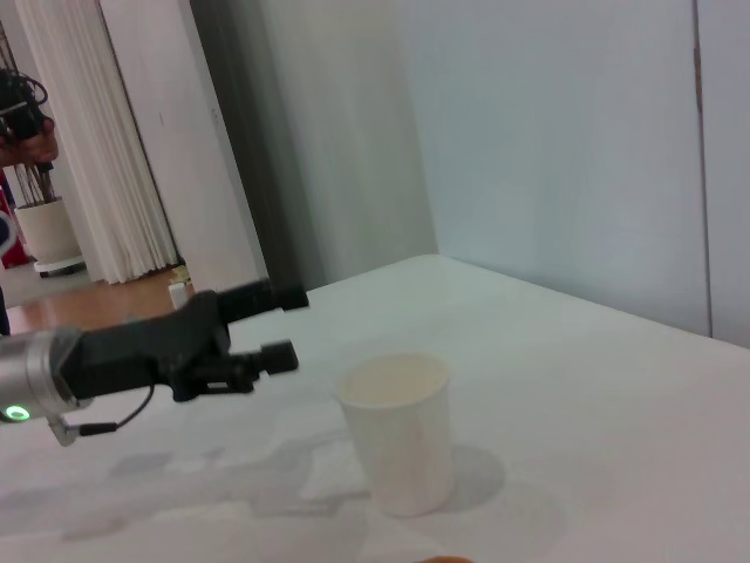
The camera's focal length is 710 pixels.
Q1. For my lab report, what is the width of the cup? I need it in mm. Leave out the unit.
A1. 58

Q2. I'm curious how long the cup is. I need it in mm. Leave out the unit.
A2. 97

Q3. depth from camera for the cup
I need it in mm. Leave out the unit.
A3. 403

